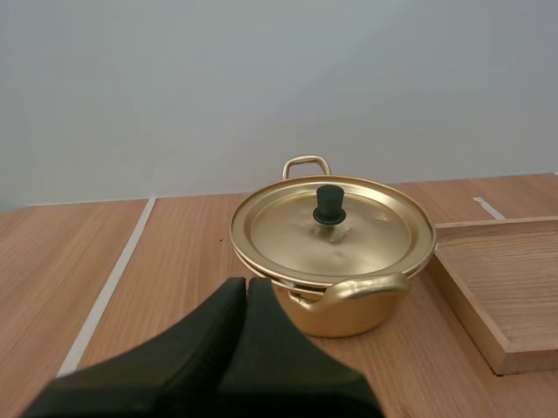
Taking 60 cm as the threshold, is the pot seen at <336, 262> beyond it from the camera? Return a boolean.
false
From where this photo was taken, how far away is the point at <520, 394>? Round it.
The distance between the lens and the point at <520, 394> is 23 cm.
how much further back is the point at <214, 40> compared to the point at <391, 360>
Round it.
The camera's distance to the point at <214, 40> is greater than its distance to the point at <391, 360> by 14 cm.
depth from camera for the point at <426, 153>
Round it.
The depth of the point at <426, 153> is 49 cm.
